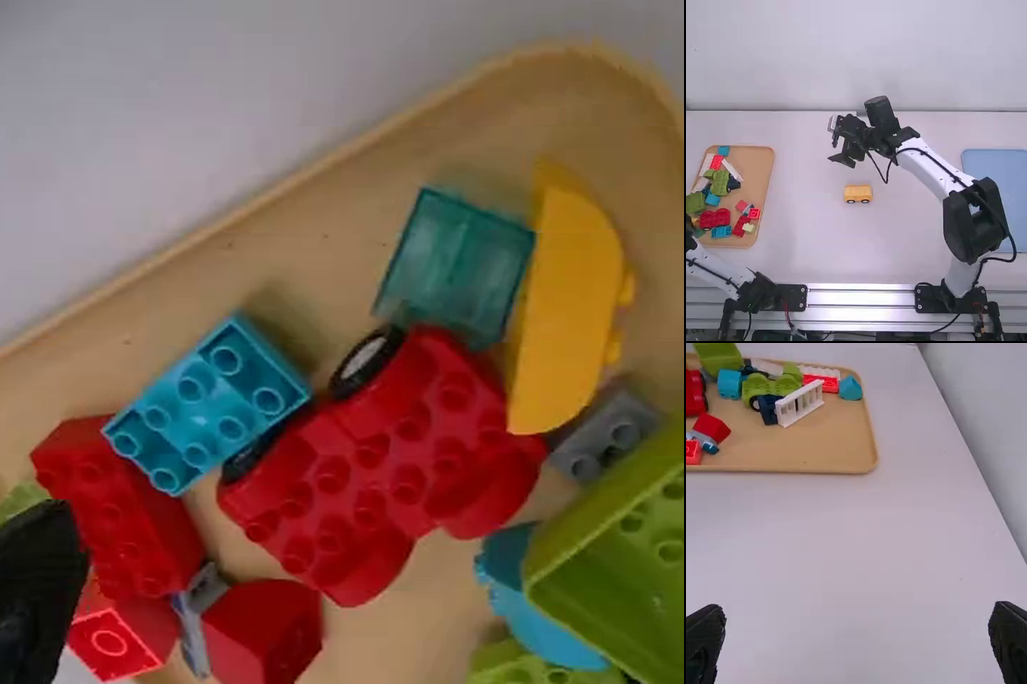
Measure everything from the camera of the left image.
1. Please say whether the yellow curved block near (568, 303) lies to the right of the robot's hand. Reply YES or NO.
YES
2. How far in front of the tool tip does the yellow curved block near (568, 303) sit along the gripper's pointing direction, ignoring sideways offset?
2.7 inches
